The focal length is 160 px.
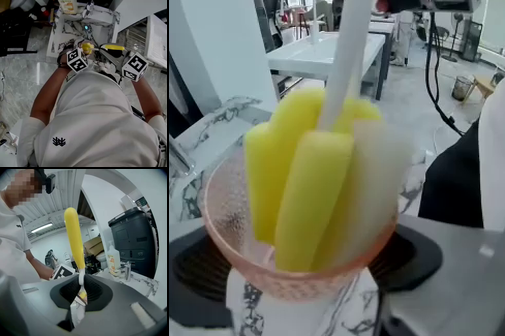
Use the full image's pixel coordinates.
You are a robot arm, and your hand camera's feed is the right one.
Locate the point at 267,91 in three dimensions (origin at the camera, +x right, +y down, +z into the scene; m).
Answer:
(-0.229, -0.262, 0.453)

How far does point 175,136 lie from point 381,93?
206.8cm

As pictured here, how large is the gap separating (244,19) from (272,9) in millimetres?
1121

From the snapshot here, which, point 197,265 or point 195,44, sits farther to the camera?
point 195,44

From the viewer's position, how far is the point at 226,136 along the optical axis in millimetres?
295

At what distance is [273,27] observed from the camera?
0.967 metres

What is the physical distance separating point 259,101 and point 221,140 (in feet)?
0.442

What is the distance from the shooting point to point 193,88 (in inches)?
12.34

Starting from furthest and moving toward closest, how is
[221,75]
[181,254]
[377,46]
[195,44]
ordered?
[377,46]
[221,75]
[195,44]
[181,254]

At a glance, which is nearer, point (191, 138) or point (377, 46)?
point (191, 138)

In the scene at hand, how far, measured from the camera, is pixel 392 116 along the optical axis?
5.283 ft

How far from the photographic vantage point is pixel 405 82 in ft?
6.871

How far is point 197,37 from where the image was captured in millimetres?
167

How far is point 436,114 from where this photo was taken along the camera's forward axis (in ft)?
5.543

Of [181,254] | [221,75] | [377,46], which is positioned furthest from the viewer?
[377,46]

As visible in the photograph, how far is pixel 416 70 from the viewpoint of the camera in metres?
2.382

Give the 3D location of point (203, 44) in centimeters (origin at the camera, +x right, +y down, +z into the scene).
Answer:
(-27.7, -26.6, 18.9)

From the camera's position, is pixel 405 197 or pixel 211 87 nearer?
pixel 405 197

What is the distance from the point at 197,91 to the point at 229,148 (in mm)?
278

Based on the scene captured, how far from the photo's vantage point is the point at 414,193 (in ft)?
0.665

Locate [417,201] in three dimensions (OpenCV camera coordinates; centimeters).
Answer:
(10.0, 4.2, 19.6)

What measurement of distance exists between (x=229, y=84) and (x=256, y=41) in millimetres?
159

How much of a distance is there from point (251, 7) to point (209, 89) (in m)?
0.265
